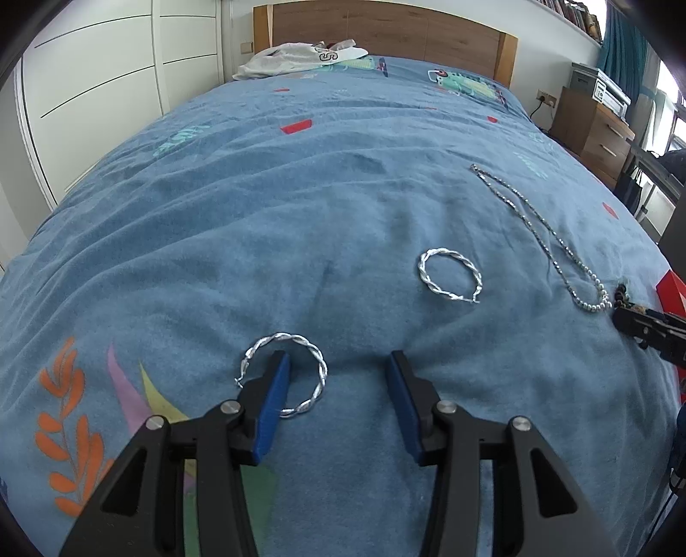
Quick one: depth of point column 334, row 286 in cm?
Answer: Estimated at 12.7 cm.
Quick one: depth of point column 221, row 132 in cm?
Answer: Estimated at 26.6 cm.
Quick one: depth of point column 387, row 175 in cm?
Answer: Estimated at 19.4 cm.
